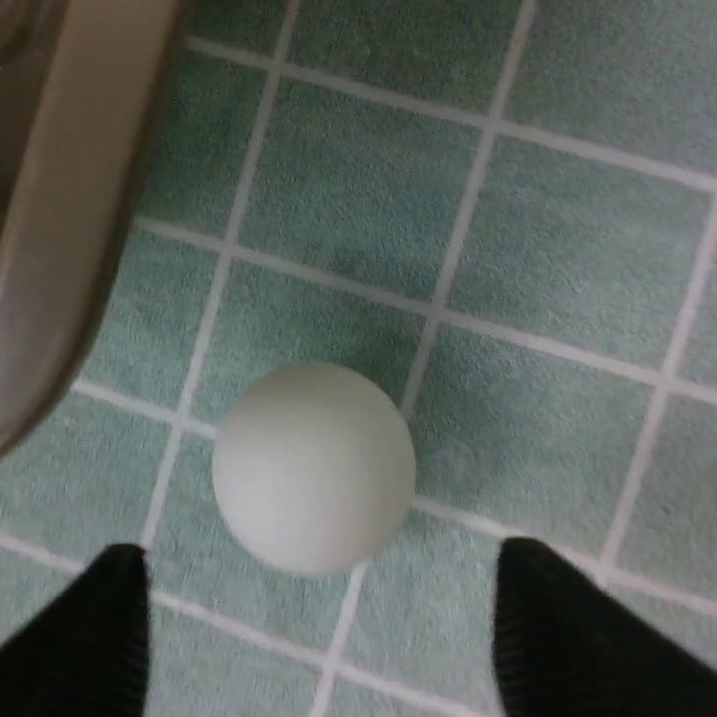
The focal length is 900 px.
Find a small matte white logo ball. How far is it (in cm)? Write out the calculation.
Pixel: (315, 451)
Edge pixels: (313, 364), (313, 574)
Size in the image = 574 - 364 = 210 px
Actual size ~ 4.1 cm
Depth = focal length * actual size / size in the image = 900 * 4.1 / 210 = 17.6 cm
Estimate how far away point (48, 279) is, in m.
0.118
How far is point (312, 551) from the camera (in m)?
0.173
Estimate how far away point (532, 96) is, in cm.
19.2
